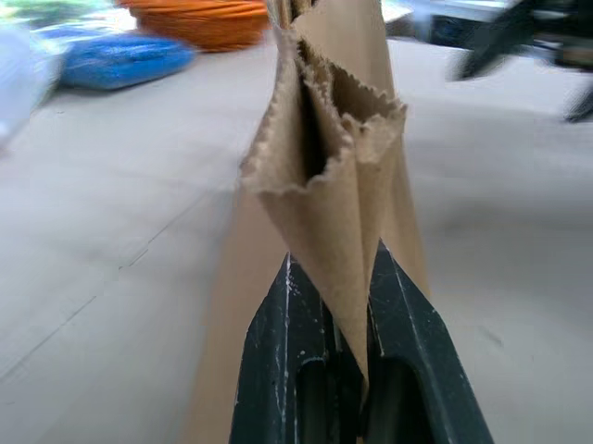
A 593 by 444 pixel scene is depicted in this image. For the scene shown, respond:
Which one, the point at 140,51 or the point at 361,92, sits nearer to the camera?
the point at 361,92

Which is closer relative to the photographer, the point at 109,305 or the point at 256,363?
the point at 256,363

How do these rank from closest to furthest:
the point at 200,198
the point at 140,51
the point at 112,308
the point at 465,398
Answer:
the point at 465,398 → the point at 112,308 → the point at 200,198 → the point at 140,51

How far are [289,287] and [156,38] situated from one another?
0.474 metres

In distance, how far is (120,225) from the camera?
0.768ft

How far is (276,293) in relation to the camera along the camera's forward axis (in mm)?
70

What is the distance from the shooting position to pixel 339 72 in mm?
67

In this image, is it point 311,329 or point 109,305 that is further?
point 109,305

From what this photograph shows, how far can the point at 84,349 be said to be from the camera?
166 mm

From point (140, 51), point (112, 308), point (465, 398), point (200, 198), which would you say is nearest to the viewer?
point (465, 398)

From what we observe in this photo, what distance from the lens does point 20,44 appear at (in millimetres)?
352

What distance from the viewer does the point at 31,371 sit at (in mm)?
156

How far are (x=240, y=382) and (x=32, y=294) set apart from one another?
18.2cm

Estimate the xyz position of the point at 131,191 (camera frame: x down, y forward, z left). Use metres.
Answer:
(-0.022, 0.263, 0.118)

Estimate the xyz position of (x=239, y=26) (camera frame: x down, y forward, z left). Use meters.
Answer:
(-0.276, 0.512, 0.079)

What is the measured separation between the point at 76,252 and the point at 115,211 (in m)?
0.041

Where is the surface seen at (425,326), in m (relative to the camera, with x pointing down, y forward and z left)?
(0.018, 0.063, -0.022)

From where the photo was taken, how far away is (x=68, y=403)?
14.7cm

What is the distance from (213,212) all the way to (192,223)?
0.017 metres

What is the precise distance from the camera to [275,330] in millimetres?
62

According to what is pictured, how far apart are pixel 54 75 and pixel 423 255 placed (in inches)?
15.88

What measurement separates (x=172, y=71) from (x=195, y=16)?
77 mm

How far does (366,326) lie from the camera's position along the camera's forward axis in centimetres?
6.3
